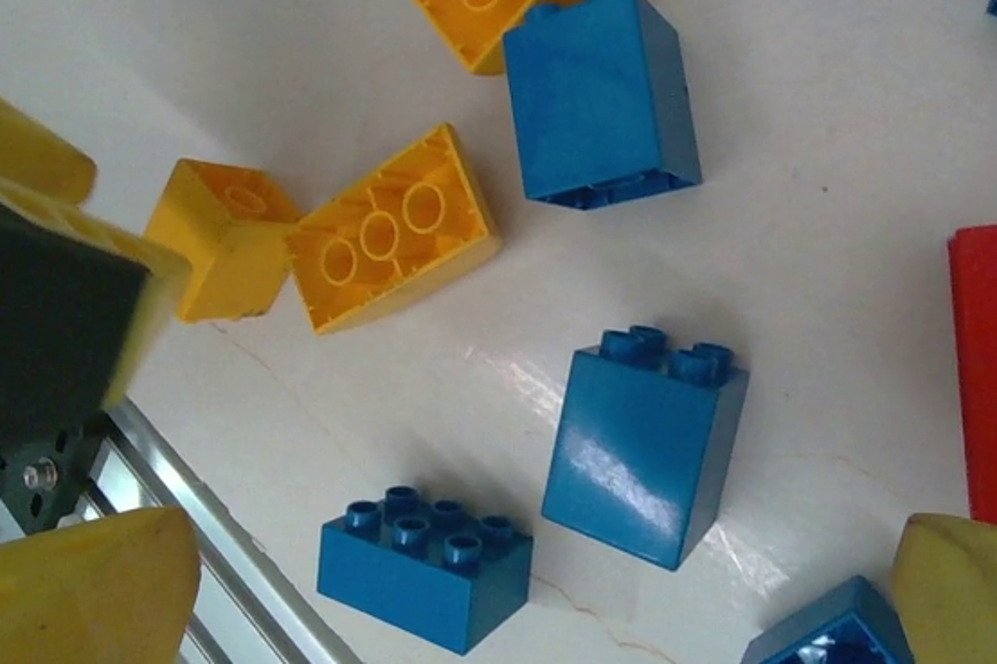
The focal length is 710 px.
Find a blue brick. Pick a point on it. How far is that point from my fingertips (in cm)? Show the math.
Where the fingertips would meet: pixel (546, 546), depth ≈ 9.4 cm
Blue brick: pixel (650, 420), depth ≈ 14.3 cm
Forward = object depth - fingertip depth = 14.3 - 9.4 = 4.9 cm
Right of the fingertips ≈ 2.2 cm
Down from the fingertips ≈ -0.8 cm
Straight-line distance = √(forward² + right² + down²) = √(4.9² + 2.2² + (-0.8)²) = 5.4 cm
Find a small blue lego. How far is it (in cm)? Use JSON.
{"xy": [605, 135], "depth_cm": 14.6}
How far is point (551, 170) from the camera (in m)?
0.152
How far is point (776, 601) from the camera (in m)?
0.162
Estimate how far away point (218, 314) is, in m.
0.222
